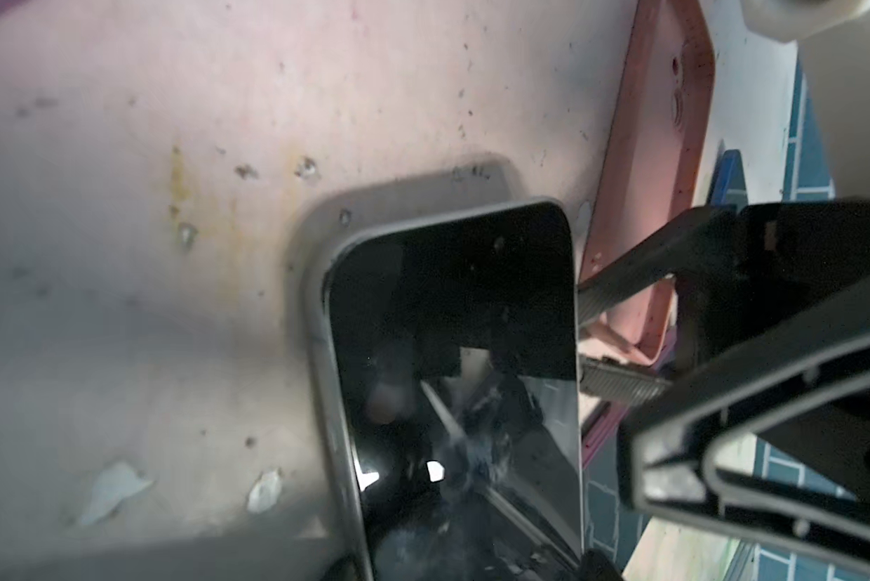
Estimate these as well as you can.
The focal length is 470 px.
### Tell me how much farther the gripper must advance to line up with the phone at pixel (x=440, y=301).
26 millimetres.

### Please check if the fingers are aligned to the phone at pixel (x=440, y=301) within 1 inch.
No.

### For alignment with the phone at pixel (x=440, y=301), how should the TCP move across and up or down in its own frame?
Left 4 millimetres, up 44 millimetres.

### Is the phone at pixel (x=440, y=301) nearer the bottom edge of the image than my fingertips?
No.

